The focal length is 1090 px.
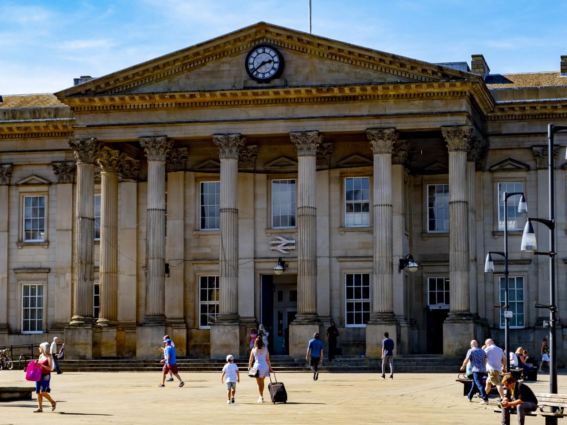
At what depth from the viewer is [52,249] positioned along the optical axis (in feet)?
163

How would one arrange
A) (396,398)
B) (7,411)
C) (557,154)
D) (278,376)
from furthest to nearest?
(557,154) > (278,376) > (396,398) > (7,411)

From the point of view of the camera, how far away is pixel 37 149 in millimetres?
49705

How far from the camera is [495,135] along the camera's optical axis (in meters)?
46.7

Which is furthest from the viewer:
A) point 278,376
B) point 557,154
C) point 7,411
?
point 557,154

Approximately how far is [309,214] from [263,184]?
4.67 m

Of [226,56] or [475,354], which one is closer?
[475,354]

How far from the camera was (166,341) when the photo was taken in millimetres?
33922

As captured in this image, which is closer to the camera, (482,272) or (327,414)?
(327,414)

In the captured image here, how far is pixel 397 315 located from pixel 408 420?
21.1 m

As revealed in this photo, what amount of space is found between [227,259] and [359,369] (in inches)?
274

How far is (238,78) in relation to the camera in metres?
43.7

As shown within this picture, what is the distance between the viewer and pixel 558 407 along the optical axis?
21695 millimetres

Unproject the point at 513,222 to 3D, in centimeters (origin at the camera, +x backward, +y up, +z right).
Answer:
(-4680, -43, 990)

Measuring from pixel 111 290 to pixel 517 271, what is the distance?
1725 cm

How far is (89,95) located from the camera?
4422 centimetres

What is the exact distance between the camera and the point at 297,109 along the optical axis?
4328cm

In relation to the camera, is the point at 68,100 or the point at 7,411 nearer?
the point at 7,411

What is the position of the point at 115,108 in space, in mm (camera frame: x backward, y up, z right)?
(-44562, 4273, -6880)

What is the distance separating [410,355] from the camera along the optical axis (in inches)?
1631

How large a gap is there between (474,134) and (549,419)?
24140 millimetres

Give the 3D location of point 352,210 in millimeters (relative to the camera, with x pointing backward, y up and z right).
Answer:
(-45863, 91, 2893)

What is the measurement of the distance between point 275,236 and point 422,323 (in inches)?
286
